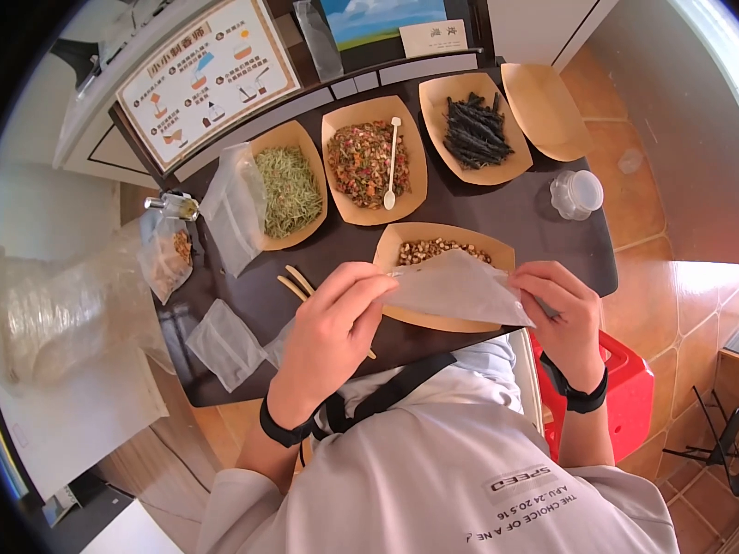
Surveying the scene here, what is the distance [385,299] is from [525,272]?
138 millimetres

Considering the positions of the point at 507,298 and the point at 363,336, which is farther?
the point at 363,336

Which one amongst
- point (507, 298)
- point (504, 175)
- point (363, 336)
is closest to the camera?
point (507, 298)

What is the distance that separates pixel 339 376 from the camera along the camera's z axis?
23.7 cm

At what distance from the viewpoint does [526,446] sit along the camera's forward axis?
0.197 metres

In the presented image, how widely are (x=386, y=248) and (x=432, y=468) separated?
0.811ft

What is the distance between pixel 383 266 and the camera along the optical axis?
352 millimetres

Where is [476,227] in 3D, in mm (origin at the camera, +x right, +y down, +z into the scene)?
(1776, -866, 4499)

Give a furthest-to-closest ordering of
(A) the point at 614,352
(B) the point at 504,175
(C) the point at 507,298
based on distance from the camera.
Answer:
(A) the point at 614,352
(B) the point at 504,175
(C) the point at 507,298

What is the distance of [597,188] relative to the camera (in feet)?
0.877

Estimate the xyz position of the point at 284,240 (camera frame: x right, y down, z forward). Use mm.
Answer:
(-113, -50, 366)

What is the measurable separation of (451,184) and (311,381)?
1.058ft

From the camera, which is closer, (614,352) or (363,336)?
(363,336)

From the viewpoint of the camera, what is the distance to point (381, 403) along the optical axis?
0.351m

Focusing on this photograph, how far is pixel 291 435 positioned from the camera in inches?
9.45

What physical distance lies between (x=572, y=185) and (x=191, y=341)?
60.4cm

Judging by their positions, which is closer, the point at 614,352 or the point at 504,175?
the point at 504,175

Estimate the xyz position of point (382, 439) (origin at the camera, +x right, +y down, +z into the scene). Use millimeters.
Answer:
(10, 166, 257)

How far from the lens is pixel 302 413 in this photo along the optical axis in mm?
235

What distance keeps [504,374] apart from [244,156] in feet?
1.693

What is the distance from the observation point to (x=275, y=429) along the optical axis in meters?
0.244

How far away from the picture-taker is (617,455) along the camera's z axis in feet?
1.358

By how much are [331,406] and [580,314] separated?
347 mm
